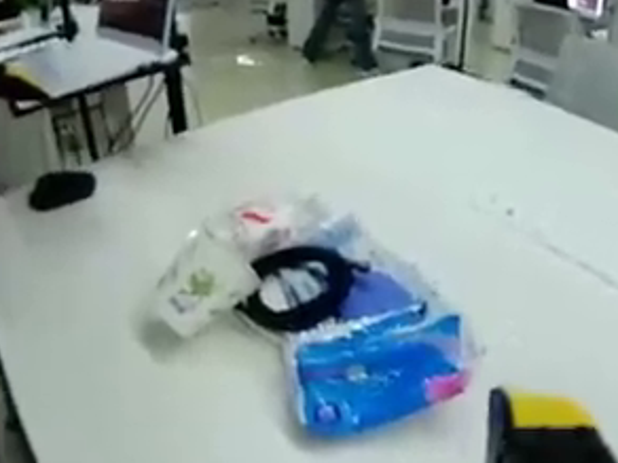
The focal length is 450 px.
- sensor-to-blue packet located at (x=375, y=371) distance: 32 cm.
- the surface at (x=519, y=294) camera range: 44 cm.
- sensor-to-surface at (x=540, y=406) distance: 9 cm.
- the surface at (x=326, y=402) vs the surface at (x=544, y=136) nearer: The surface at (x=326, y=402).
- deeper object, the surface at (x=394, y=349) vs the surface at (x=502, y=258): The surface at (x=502, y=258).
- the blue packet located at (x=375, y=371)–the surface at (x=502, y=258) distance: 25 cm.
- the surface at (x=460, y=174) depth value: 65 cm.
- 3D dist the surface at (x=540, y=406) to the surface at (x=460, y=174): 60 cm.
